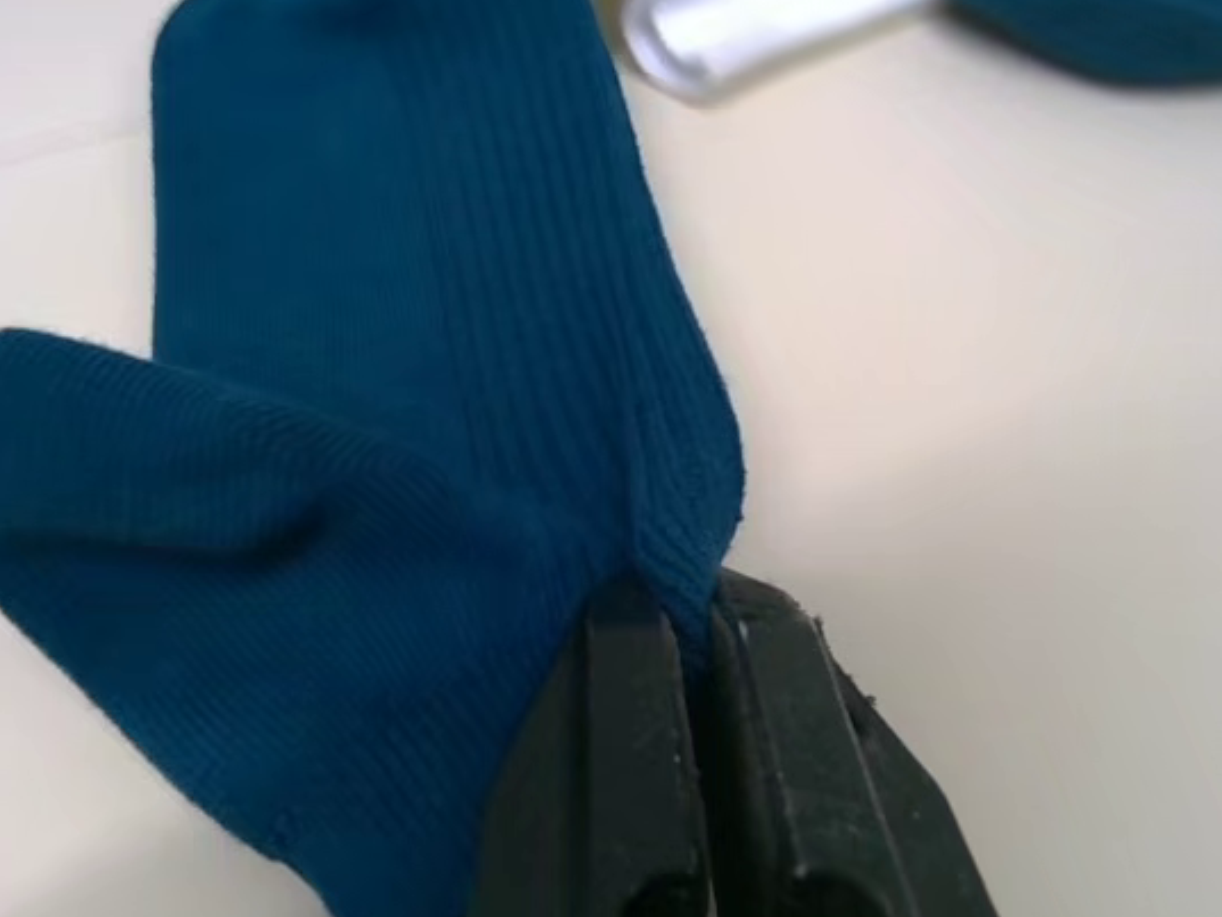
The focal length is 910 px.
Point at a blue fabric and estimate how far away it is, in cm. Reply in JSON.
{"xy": [312, 538], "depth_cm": 9.8}
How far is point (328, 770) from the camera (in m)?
0.090
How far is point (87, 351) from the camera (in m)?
0.093
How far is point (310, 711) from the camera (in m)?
0.092
